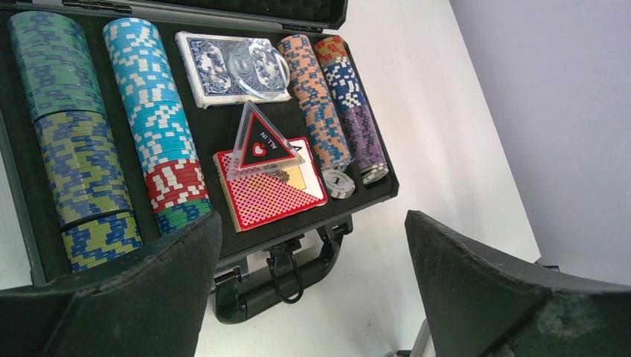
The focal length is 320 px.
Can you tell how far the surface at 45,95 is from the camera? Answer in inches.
around 7.6 in
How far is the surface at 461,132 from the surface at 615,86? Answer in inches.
around 11.5 in
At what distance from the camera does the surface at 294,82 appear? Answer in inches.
around 12.7 in
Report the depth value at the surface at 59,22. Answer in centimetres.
around 20.7 cm
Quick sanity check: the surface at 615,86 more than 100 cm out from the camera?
nope
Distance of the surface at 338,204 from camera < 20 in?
yep
